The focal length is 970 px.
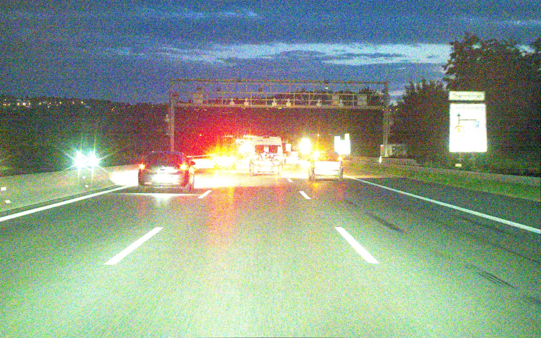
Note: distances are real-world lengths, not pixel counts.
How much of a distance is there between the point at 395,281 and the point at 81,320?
4.10 m

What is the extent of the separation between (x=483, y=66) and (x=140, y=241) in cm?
5648

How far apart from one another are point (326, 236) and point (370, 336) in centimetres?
895

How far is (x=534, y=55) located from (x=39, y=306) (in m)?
53.7

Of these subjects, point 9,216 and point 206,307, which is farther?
point 9,216

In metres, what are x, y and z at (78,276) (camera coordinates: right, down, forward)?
(-2.24, 1.29, 11.35)

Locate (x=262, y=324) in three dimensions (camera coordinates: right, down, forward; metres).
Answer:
(-0.06, 1.37, 8.38)

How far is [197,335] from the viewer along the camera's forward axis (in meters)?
7.93

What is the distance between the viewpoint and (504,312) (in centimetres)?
919

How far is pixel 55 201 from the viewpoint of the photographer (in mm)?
26397

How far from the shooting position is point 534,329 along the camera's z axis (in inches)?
326

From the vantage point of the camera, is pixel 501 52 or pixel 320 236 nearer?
pixel 320 236

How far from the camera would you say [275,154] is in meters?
57.3

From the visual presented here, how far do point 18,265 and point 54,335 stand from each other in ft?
16.1

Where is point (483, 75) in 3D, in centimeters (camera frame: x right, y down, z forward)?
(1526, -634, 6866)

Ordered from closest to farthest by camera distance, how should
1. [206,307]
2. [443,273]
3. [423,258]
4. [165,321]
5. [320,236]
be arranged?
[165,321] → [206,307] → [443,273] → [423,258] → [320,236]

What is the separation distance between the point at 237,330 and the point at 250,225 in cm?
1096

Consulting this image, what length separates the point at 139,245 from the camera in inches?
595

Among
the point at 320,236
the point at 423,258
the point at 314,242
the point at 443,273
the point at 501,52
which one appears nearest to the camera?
the point at 443,273

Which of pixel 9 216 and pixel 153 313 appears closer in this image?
pixel 153 313

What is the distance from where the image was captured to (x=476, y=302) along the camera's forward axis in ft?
31.9

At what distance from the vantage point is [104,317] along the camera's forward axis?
8.75 metres

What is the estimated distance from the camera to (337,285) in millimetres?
10888
